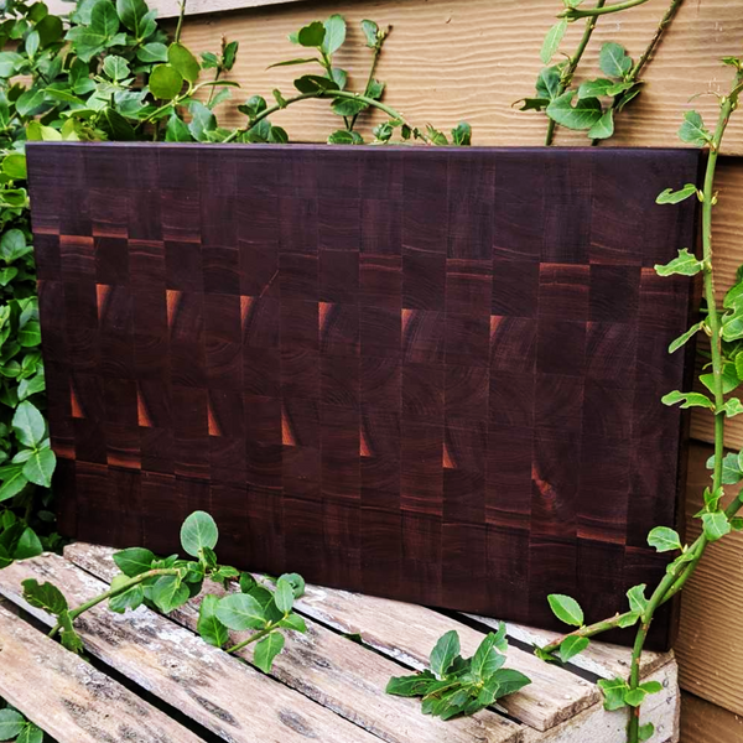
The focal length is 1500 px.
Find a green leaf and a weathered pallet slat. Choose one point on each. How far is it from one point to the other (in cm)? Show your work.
Green leaf: at (575, 112), depth: about 105.7 cm
Weathered pallet slat: at (422, 635), depth: about 106.9 cm
Difference in the image plane: about 38.6 cm
Depth difference = 106.9 - 105.7 = 1.2 cm
Distance = sqrt(difference in the image plane^2 + depth difference^2) = sqrt(38.6^2 + 1.2^2) = 38.6 cm
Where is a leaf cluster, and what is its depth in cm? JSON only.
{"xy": [187, 586], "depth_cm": 107.2}
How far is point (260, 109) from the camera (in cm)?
125.1
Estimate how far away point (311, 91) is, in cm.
121.5
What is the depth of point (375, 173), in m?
1.061
